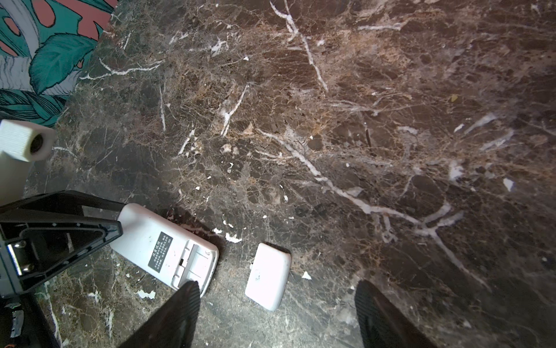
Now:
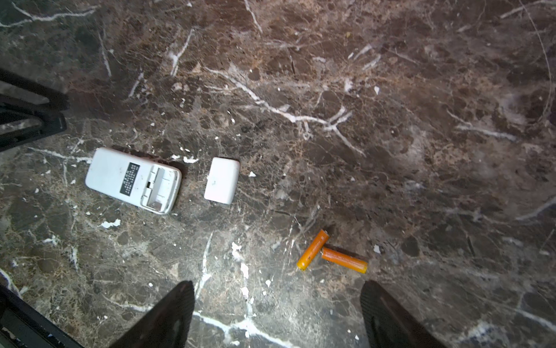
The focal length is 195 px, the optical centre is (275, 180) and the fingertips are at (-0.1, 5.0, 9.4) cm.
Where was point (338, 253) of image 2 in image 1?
out of view
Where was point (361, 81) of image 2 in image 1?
[479, 168]
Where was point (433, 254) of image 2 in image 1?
out of view
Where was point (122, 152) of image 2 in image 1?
[159, 216]
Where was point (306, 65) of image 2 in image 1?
[387, 136]
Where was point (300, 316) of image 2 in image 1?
out of view
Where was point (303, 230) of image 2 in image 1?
out of view
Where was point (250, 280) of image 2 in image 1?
out of view
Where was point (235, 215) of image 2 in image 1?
[281, 328]
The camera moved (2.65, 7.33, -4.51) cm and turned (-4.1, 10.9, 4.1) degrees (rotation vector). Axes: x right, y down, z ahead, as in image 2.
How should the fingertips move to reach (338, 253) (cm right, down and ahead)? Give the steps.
Same point in image 1: out of view, so can't triangulate
Estimated depth: about 19.0 cm
Right of the camera: about 6.2 cm
Down from the camera: about 6.6 cm
Offset = (right, down, depth) - fingertips = (6.2, 6.6, 19.0) - (-0.1, 5.0, 9.4) = (6.3, 1.6, 9.6) cm
Would closing now pinch that exact spot? no
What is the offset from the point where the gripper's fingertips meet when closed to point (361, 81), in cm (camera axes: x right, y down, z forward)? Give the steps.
Same point in image 1: (479, 168)
Lens distortion: small, but non-square pixels can throw off triangulation
Estimated depth: about 21.8 cm
Right of the camera: about 9.6 cm
Down from the camera: about -10.4 cm
Offset = (right, down, depth) - fingertips = (9.6, -10.4, 21.8) - (-0.1, 5.0, 9.4) = (9.7, -15.4, 12.4) cm
Would closing now pinch that exact spot? no
